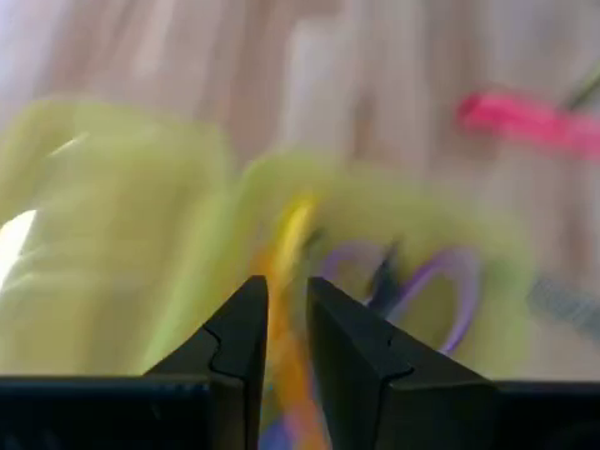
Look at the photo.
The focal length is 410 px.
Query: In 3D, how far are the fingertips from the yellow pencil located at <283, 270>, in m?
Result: Approximately 0.107 m.
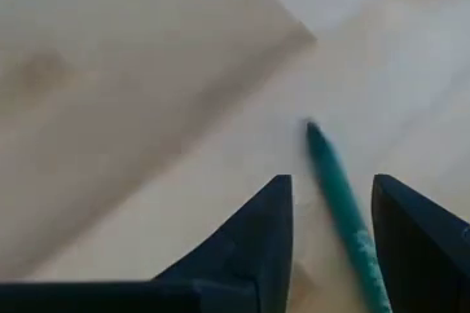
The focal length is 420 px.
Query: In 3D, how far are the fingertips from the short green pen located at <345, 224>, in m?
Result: Approximately 0.022 m.
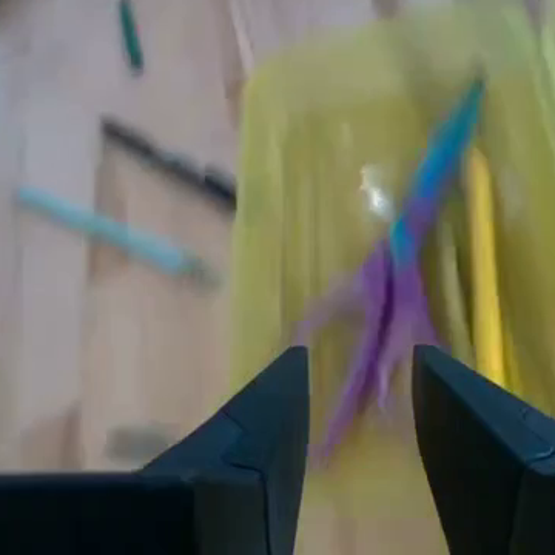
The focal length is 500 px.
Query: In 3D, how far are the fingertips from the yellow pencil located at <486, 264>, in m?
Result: Approximately 0.126 m.
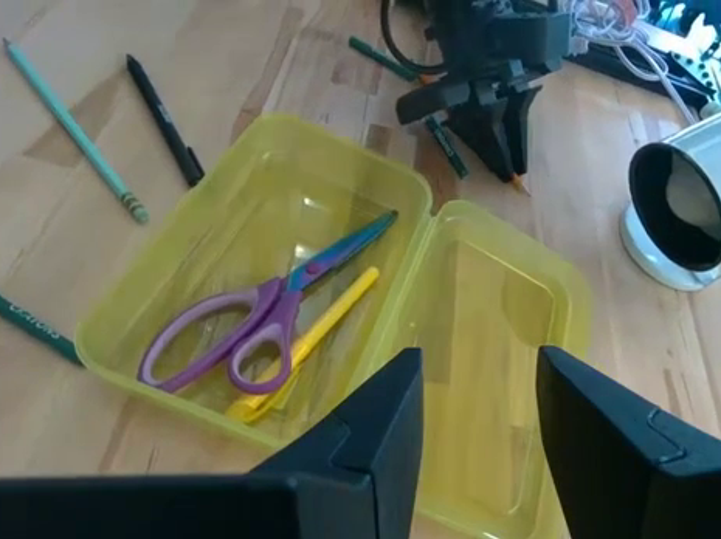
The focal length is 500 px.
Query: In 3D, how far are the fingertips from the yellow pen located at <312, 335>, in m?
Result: Approximately 0.219 m.
